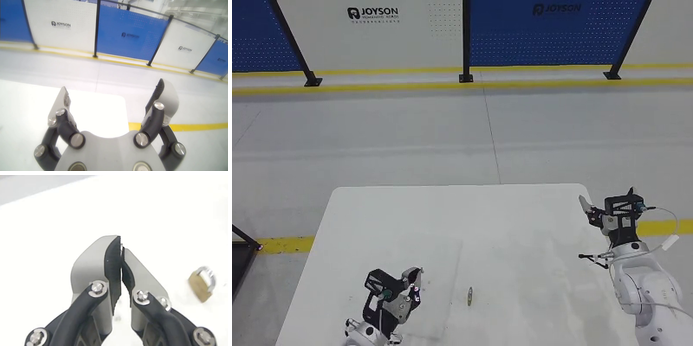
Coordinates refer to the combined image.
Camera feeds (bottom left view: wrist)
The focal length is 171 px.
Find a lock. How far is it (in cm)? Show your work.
Pixel: (202, 284)
Edge pixels: (195, 270), (212, 293)
Size in pixels = √((212 − 195)² + (293 − 270)²) = 29 px
Physical size ≈ 4.2 cm
Distance from the camera = focal length × physical size / size in pixels = 171 × 4.2 / 29 = 24.8 cm
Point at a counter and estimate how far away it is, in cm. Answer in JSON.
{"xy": [17, 240], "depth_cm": 36.4}
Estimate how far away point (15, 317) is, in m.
0.27
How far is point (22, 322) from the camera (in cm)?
26.0
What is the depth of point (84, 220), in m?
0.39
